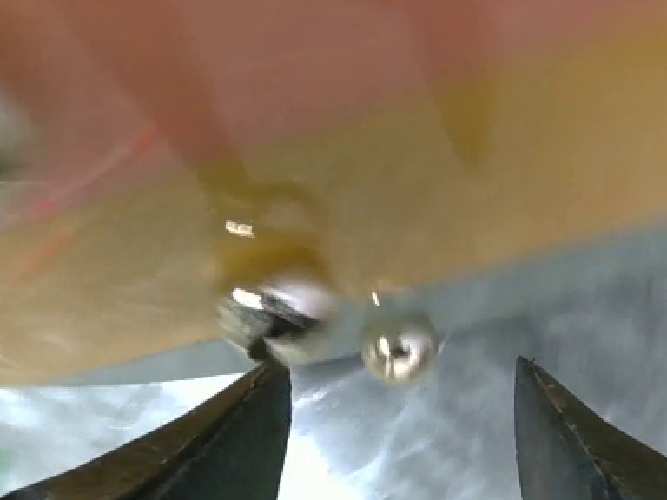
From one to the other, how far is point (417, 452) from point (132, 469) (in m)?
0.172

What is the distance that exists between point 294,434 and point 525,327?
0.099 m

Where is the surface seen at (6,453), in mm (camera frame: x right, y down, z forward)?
(-144, 91, 317)

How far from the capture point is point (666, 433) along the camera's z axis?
0.700 ft

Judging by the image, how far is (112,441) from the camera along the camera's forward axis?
29.7 cm

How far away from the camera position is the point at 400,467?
24.6 cm

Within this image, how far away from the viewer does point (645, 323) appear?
22.5 cm

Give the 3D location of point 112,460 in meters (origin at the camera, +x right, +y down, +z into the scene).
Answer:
(-0.030, 0.029, 0.095)

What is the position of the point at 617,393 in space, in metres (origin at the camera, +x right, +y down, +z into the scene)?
(0.098, 0.049, 0.223)

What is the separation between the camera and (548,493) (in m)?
0.100

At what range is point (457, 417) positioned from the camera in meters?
0.243

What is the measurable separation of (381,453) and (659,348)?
107 mm

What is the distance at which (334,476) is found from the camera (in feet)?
0.837

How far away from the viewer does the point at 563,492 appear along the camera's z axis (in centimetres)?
8.8

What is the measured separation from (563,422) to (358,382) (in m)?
0.164

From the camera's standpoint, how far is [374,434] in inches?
9.98
